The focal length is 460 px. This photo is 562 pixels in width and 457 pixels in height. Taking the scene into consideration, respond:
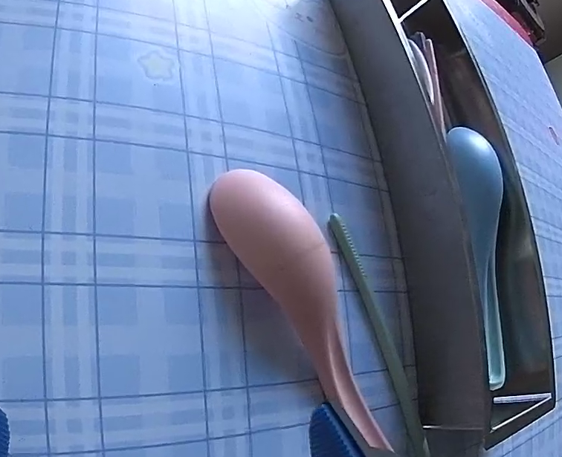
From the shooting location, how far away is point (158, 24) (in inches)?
7.08

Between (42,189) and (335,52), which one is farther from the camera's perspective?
(335,52)

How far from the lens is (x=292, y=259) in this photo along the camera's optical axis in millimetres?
156

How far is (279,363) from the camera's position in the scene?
0.529 ft

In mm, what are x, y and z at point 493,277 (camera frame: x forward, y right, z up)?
(247, 125, -23)

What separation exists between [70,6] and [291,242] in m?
0.127

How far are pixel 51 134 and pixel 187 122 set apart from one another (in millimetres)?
52

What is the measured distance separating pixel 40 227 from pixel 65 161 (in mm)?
25

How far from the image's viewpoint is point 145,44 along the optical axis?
0.564 feet

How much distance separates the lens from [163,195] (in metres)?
0.154

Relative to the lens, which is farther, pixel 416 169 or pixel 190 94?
pixel 416 169

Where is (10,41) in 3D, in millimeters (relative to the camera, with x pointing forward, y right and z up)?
(138, -92, 73)

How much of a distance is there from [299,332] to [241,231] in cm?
4.1

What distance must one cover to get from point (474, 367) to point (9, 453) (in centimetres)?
17.6

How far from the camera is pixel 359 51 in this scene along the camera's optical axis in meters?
0.248

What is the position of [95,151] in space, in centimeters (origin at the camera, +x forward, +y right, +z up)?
(14.4, -6.1, 2.7)

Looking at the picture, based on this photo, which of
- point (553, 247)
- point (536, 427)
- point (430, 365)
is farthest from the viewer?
point (553, 247)

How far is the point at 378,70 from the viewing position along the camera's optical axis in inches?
9.30

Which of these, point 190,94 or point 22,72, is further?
point 190,94

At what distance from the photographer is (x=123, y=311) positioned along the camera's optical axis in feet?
0.436

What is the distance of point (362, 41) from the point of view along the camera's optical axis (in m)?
0.246

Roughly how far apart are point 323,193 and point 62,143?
110 millimetres

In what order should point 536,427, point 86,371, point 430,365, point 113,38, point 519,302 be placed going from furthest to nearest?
point 536,427
point 519,302
point 430,365
point 113,38
point 86,371
